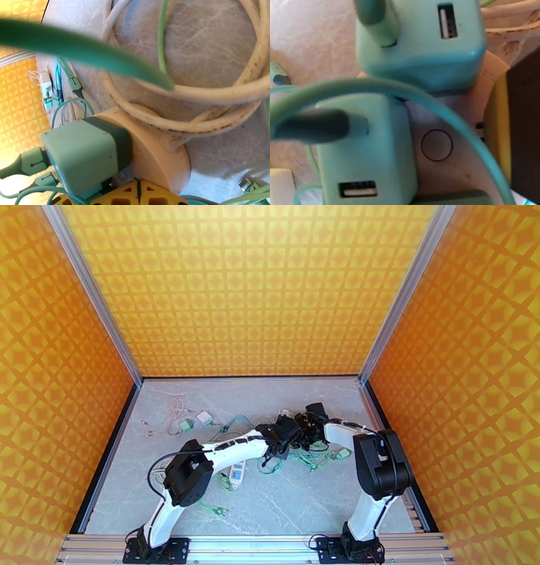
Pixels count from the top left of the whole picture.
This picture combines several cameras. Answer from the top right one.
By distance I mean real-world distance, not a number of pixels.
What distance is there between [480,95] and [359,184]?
6.7 cm

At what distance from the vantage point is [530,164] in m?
0.06

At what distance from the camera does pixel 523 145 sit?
0.07 m

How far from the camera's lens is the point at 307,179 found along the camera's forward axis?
0.528 ft

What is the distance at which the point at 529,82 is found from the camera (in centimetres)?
6.5

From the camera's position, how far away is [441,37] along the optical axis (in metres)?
0.08

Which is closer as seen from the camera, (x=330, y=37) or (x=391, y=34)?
(x=391, y=34)

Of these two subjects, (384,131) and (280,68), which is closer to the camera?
(384,131)

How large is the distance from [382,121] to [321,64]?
107 millimetres

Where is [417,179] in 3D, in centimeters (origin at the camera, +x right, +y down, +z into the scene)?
(0.5, 3.4, 11.2)

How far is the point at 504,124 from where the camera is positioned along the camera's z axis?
0.241 feet

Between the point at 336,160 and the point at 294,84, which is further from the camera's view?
the point at 294,84

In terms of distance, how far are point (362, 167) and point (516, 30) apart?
0.349 ft

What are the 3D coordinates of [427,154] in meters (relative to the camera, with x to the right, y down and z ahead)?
(0.010, 0.023, 0.113)

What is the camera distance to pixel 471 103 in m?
0.11

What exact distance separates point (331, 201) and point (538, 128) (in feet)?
0.21

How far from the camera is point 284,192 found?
0.15m
